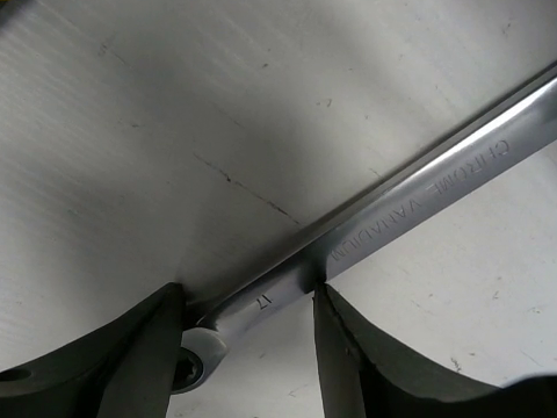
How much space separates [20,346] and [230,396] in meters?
0.08

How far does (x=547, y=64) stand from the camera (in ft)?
0.39

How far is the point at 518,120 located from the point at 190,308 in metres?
0.11

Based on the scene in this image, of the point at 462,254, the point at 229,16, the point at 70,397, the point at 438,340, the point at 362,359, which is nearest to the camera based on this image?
the point at 70,397

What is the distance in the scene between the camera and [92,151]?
0.385ft

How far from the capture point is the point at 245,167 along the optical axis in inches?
4.94

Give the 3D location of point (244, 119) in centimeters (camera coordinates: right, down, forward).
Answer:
(-0.9, -2.3, 11.8)

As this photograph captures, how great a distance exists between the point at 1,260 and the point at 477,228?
14.8cm

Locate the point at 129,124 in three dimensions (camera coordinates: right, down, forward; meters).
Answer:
(-0.038, -0.021, 0.115)

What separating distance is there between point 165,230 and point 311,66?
0.06m

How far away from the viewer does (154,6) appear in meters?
0.10

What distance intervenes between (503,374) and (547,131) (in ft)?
0.40

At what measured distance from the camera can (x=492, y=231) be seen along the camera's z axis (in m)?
0.15

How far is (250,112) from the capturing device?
117 millimetres

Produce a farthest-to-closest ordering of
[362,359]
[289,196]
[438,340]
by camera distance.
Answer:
[438,340], [289,196], [362,359]

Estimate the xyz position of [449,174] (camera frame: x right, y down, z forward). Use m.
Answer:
(0.048, -0.009, 0.129)

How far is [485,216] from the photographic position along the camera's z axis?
146 millimetres

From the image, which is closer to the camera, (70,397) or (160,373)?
(70,397)

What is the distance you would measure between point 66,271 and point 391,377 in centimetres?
10.7

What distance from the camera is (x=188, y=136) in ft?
0.39

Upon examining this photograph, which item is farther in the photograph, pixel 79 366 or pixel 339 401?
pixel 339 401

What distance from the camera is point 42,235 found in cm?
12.9

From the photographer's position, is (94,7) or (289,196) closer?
(94,7)
